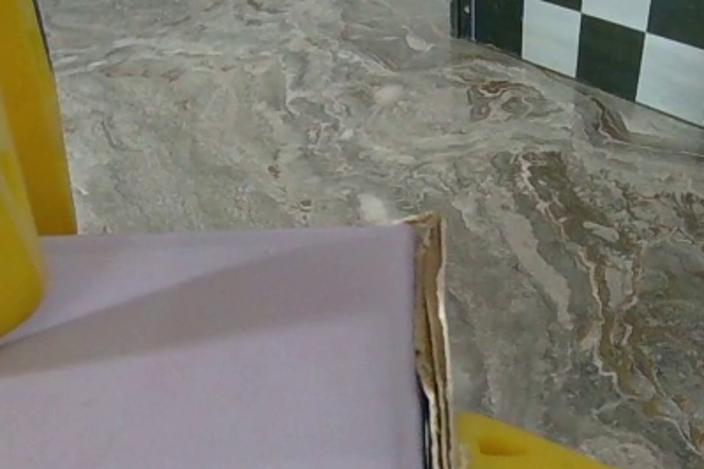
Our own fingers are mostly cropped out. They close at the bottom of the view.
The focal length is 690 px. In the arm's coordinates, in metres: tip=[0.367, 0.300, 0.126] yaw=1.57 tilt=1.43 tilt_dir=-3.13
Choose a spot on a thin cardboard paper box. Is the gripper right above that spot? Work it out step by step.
Thin cardboard paper box: at (203, 413)
Going straight down, the gripper lands at: (419, 453)
Gap right in the image ≈ -0.016 m
Gap up in the image ≈ -0.021 m, ignoring height (the point only appears above the landing spot because of the viewpoint)
Image right, in the arm's axes = (cos(yaw), sin(yaw)) = (cos(1.57), sin(1.57)) = (0.001, 1.000)
Image up, in the arm's axes = (-sin(yaw), cos(yaw)) = (-1.000, 0.001)
Move = gap right × image right + gap up × image up = -0.016 × (0.001, 1.000) + (-0.021) × (-1.000, 0.001) = (0.021, -0.016) m
Target = tip + move = (0.367, 0.300) + (0.021, -0.016) = (0.388, 0.284) m
Length of the move = √(0.021² + (-0.016)²) = 0.026 m
Lined up (within 0.02 m)? 0.026 ≥ 0.02, so no
